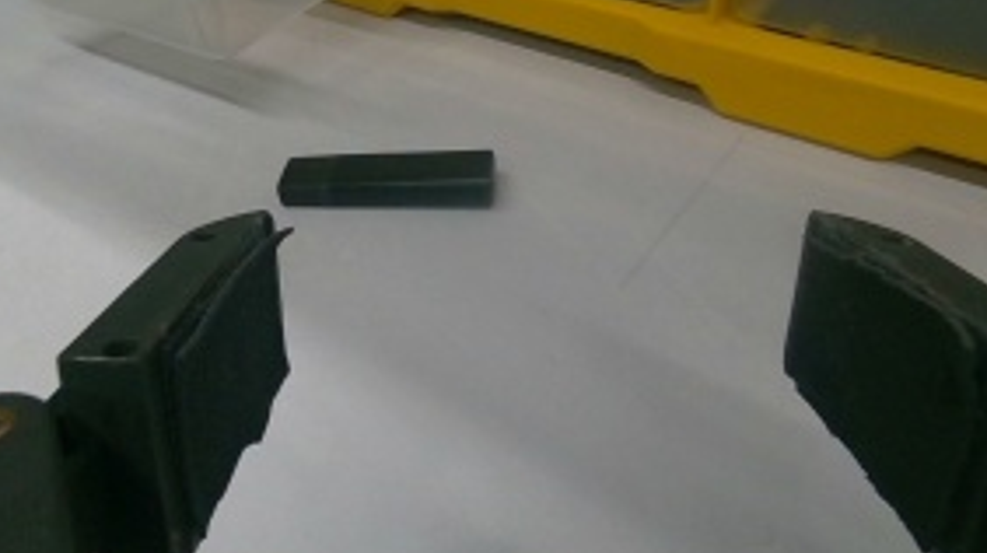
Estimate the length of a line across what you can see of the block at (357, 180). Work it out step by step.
Physical size ~ 6.1 cm
Edge pixels: (281, 180), (495, 180)
Size in the image = 495 - 281 = 214 px
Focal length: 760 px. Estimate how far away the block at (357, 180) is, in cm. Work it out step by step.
Distance from the camera = focal length * physical size / size in the image = 760 * 6.1 / 214 = 21.7 cm
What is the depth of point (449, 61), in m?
0.280
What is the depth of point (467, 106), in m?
0.256
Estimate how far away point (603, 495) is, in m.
0.146
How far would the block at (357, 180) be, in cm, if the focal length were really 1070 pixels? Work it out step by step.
Distance from the camera = focal length * physical size / size in the image = 1070 * 6.1 / 214 = 30.5 cm
